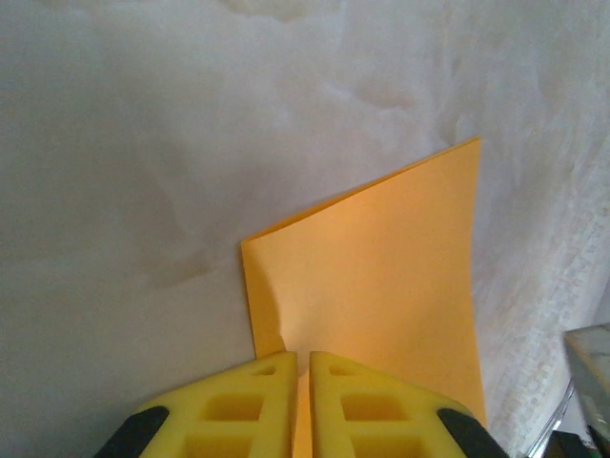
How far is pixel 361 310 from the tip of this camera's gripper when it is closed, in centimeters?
2.6

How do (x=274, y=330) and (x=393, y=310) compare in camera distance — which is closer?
(x=274, y=330)

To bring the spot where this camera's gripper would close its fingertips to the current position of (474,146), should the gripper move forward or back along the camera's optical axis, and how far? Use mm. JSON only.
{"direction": "forward", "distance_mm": 31}

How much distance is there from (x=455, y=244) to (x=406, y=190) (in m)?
0.045

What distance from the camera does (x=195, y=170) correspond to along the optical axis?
0.062m

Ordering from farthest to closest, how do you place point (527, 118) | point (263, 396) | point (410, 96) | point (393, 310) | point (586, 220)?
1. point (586, 220)
2. point (527, 118)
3. point (393, 310)
4. point (410, 96)
5. point (263, 396)

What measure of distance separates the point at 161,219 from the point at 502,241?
0.530ft

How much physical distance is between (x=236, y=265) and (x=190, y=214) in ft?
0.050

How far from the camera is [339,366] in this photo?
0.081 meters

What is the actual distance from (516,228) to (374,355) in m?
0.109

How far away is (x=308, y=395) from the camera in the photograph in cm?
10.2

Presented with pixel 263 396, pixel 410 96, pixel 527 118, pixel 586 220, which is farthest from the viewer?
pixel 586 220

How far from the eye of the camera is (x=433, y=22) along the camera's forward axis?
0.301 feet

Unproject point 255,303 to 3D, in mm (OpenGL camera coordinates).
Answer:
(-9, -15, -80)

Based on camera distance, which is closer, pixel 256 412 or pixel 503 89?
pixel 256 412

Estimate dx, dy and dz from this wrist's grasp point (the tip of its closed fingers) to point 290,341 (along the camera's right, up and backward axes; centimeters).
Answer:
(-0.3, 0.8, 0.3)

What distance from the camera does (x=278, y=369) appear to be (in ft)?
0.258

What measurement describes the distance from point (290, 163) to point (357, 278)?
1.66 inches

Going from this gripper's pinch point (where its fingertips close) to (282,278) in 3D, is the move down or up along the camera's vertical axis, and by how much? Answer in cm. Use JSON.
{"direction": "up", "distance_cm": 2.4}

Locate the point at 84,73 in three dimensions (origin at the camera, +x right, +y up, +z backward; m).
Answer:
(-0.028, 0.020, -0.048)

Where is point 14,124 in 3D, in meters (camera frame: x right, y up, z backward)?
(-0.034, 0.013, -0.045)

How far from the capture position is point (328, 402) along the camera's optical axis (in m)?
0.066

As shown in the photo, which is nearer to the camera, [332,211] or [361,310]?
[332,211]

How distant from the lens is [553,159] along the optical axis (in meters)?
0.189

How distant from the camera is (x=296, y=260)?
85 mm

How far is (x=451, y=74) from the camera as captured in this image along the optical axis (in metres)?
0.104

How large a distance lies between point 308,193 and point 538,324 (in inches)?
11.24
